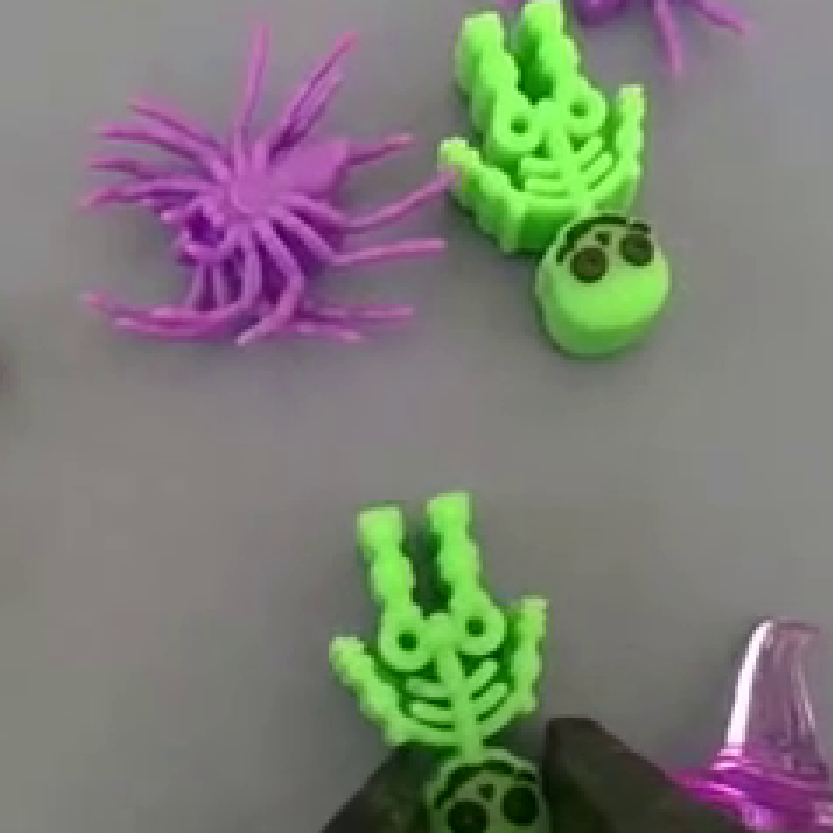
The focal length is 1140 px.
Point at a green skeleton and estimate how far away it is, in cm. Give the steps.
Position in the image: (449, 670)
Endpoints: (351, 689), (537, 689)
Apparent size = 537 − 351 = 186 px
Real size ≈ 1.7 cm
Depth = focal length × real size / apparent size = 1140 × 1.7 / 186 = 10.4 cm
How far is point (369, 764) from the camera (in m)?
0.11
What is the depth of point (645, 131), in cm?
11.7
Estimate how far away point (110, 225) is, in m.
0.11
